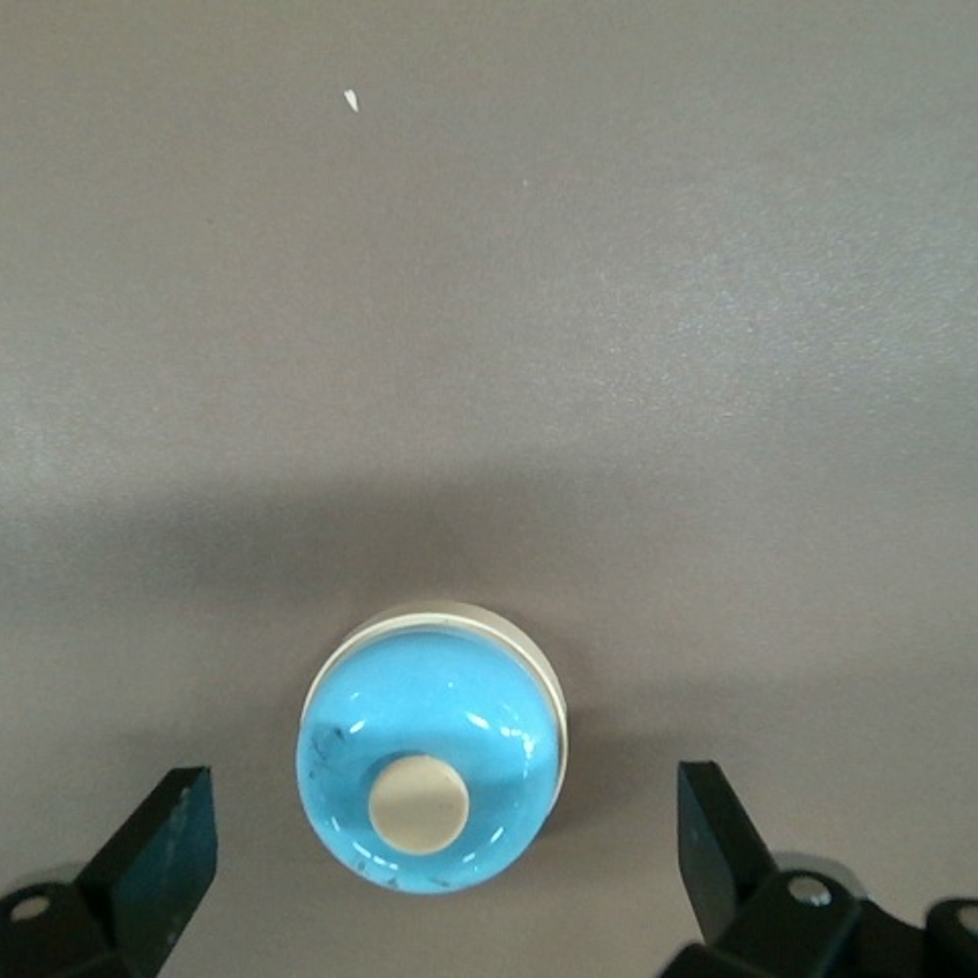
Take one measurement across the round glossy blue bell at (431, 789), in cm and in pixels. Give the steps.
Actual span ≈ 6.3 cm
Opposite edges: (431, 604), (431, 893)
Span in pixels = 893 - 604 = 289 px
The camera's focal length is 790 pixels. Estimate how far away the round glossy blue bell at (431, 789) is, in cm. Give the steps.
Depth = focal length · actual span / span in pixels = 790 · 6.3 / 289 = 17.2 cm
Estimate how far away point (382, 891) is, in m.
0.203
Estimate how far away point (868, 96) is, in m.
0.184
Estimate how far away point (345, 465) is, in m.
0.194
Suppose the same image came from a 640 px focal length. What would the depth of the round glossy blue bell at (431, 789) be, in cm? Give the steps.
Depth = focal length · actual span / span in pixels = 640 · 6.3 / 289 = 14.0 cm
